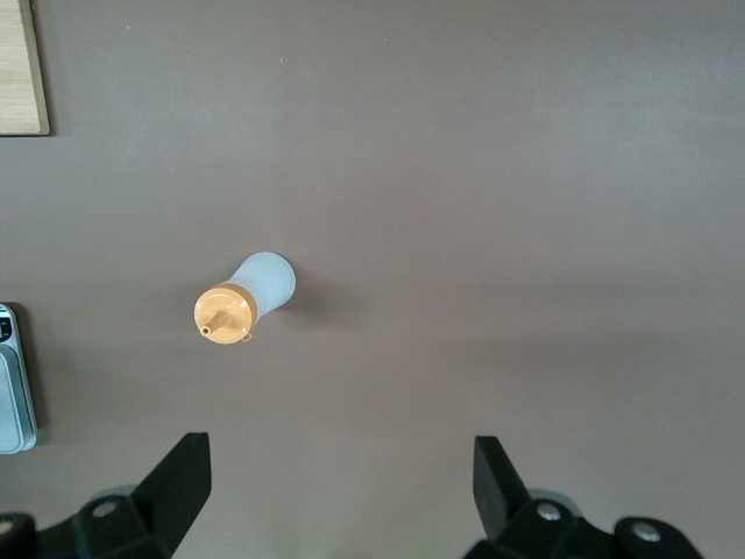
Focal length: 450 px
Query: So if I just push forward from here, do I pass within 5 cm of the sauce bottle seen at (250, 301)? (Y/N)
Result: N
Query: Give the along-axis distance from the fingertip plane to the sauce bottle seen at (250, 301). Give it in cm. Round it. Digits only.
Result: 25
